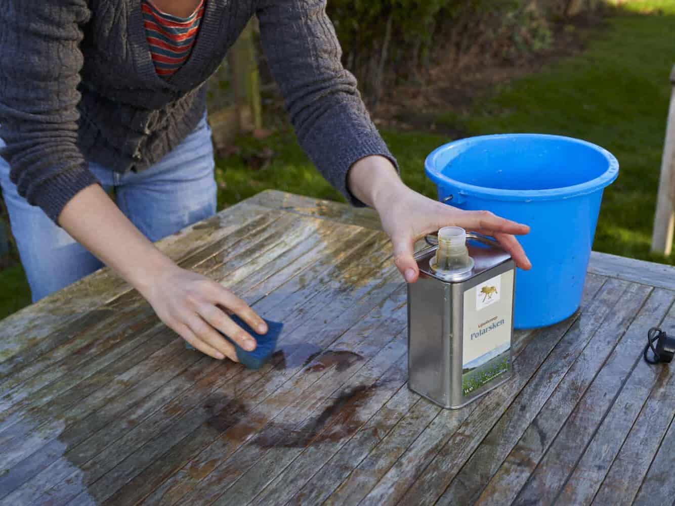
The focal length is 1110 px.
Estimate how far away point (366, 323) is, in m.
1.70
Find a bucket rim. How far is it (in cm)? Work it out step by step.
Pixel: (521, 193)
Edge pixels: (424, 170), (618, 175)
Size in pixels = sqrt((618 - 424)^2 + (175 - 170)^2) = 194 px
True size: about 27.2 cm
Depth = focal length * true size / size in pixels = 1110 * 27.2 / 194 = 155.6 cm
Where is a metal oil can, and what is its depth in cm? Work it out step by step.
Pixel: (460, 320)
Edge pixels: (450, 407), (471, 233)
Size in pixels = sqrt((471 - 450)^2 + (407 - 233)^2) = 175 px
True size: about 23.2 cm
Depth = focal length * true size / size in pixels = 1110 * 23.2 / 175 = 147.2 cm
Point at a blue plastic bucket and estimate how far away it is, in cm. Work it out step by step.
Pixel: (535, 202)
Edge pixels: (492, 135), (580, 302)
Size in pixels = sqrt((580 - 492)^2 + (302 - 135)^2) = 189 px
True size: about 28.1 cm
Depth = focal length * true size / size in pixels = 1110 * 28.1 / 189 = 165.0 cm
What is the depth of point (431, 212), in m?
1.55
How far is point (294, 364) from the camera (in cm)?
159.7
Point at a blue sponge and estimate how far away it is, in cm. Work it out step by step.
Pixel: (261, 340)
Edge pixels: (186, 348), (278, 338)
Size in pixels = sqrt((278 - 186)^2 + (348 - 338)^2) = 93 px
True size: about 13.3 cm
Depth = focal length * true size / size in pixels = 1110 * 13.3 / 93 = 158.7 cm
